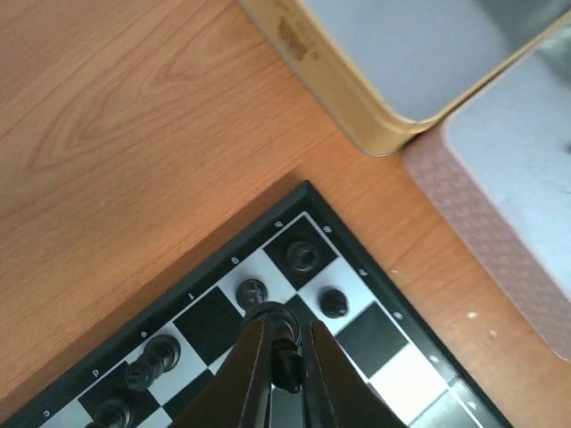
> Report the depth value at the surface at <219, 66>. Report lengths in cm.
Approx. 22.4 centimetres
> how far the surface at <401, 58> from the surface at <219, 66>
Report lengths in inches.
Approx. 4.8 inches
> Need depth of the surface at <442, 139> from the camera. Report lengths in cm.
Approx. 17.5 centimetres
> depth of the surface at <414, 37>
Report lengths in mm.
Approx. 234 millimetres
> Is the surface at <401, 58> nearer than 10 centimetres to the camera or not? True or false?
False
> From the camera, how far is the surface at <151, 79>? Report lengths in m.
Approx. 0.221 metres
